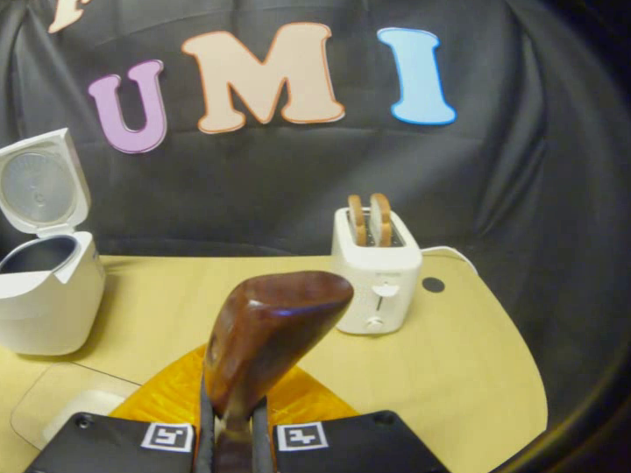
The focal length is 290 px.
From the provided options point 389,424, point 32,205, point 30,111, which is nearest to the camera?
point 389,424

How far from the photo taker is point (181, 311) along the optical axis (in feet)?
1.597

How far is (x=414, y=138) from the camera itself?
0.645 m

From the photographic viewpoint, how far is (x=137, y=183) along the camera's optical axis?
2.245ft

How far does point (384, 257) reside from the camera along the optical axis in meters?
0.412

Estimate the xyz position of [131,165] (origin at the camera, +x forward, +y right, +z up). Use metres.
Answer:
(0.654, -0.509, 0.238)

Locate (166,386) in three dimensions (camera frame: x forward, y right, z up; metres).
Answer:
(0.086, -0.054, -0.069)

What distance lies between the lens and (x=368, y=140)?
656 mm

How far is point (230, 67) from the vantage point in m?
0.551

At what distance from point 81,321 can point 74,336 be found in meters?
0.035

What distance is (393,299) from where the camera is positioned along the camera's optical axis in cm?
42.6

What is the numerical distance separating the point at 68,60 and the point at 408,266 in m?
1.086

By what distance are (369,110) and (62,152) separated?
67.4cm

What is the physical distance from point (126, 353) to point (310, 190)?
59.2 centimetres

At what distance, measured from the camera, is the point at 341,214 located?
55.6 cm

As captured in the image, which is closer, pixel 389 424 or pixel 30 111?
pixel 389 424

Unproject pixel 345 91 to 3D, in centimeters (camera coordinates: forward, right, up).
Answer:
(59.9, 9.7, 38.9)

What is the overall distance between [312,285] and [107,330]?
53.8cm

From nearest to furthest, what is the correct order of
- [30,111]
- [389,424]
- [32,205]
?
[389,424]
[32,205]
[30,111]

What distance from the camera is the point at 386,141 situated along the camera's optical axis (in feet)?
2.145

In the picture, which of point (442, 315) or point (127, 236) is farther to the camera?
point (127, 236)

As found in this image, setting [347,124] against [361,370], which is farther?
[347,124]

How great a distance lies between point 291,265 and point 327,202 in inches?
8.34
